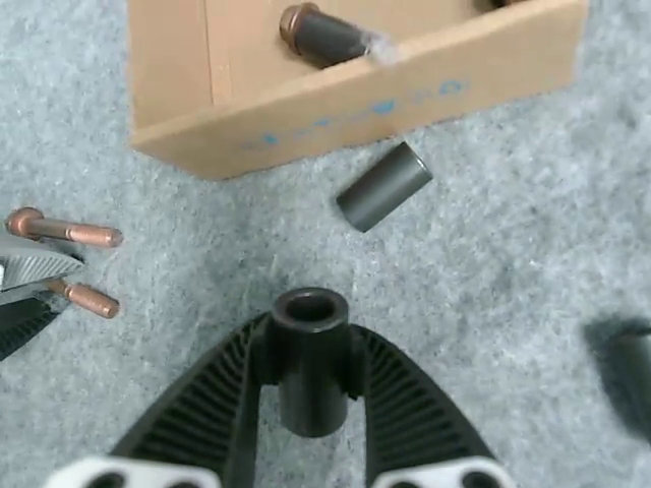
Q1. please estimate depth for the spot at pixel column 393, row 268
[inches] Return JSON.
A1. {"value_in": 7.1}

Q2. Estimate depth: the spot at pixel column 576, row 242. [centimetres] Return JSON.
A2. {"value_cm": 15.4}

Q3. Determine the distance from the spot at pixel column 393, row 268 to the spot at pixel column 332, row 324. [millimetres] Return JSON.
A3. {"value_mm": 75}

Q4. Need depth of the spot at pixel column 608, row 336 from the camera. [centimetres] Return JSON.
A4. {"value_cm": 14.7}

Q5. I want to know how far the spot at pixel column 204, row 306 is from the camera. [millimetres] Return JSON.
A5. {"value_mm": 215}

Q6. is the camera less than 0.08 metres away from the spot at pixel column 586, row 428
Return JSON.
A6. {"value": false}

